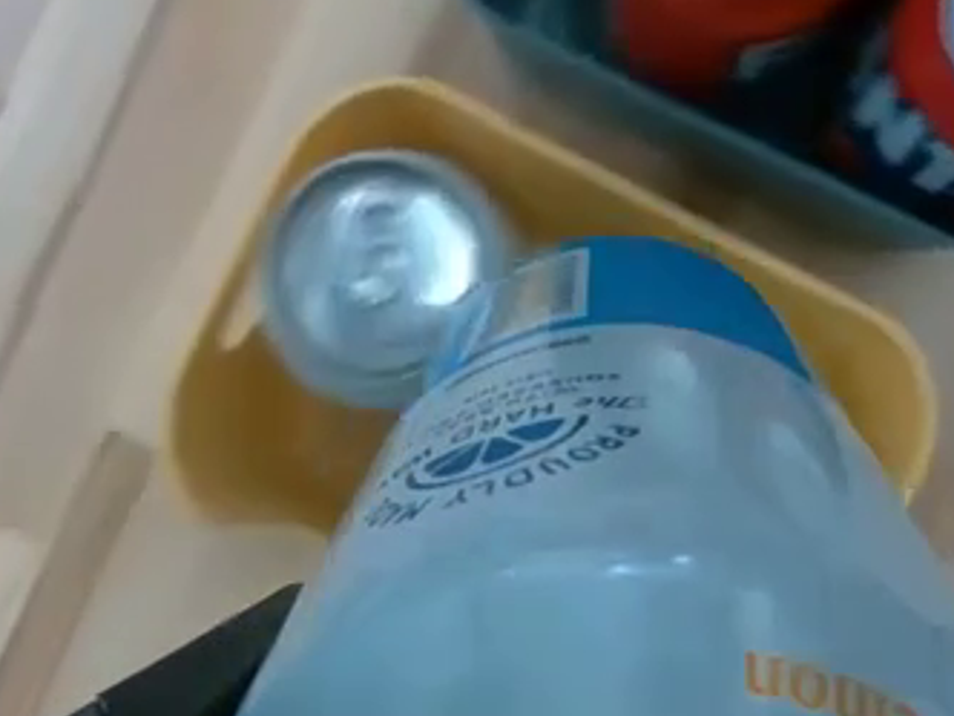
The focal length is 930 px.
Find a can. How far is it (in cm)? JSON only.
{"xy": [389, 242], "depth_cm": 22.2}
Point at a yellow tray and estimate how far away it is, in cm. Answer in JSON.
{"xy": [274, 450], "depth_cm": 32.9}
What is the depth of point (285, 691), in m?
0.070
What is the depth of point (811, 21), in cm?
23.5
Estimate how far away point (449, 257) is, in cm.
22.3
